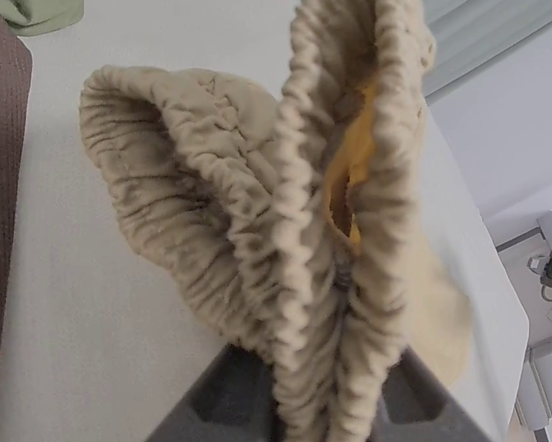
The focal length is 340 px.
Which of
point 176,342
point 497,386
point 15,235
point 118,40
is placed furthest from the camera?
point 497,386

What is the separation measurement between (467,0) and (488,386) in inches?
67.93

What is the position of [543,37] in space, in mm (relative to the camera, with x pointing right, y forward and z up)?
(1706, 1519, 1052)

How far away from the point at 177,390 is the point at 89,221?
0.281ft

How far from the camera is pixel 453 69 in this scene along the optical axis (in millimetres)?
1777

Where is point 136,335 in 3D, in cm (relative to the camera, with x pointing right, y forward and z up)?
(-6.2, 15.0, -5.3)

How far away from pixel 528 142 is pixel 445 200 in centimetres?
168.6

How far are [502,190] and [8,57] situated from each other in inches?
94.97

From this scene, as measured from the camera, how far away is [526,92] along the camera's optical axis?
1675mm

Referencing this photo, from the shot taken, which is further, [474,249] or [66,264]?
[474,249]

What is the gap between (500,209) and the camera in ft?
6.87

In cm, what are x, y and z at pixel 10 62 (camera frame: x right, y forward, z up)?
(-12.0, 11.8, 6.0)

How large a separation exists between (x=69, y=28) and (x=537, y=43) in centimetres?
244.8

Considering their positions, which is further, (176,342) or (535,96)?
(535,96)

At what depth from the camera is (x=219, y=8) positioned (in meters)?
0.29

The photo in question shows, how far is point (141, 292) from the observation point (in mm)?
158

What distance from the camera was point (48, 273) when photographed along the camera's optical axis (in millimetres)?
128

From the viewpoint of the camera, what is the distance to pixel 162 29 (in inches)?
8.57

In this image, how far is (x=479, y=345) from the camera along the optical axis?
486 millimetres

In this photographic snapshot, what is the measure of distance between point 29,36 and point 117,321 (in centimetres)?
14.6

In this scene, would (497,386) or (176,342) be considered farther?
(497,386)

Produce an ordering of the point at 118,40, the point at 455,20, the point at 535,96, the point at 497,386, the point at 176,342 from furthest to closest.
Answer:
the point at 535,96, the point at 455,20, the point at 497,386, the point at 118,40, the point at 176,342

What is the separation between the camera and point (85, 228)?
0.15 metres
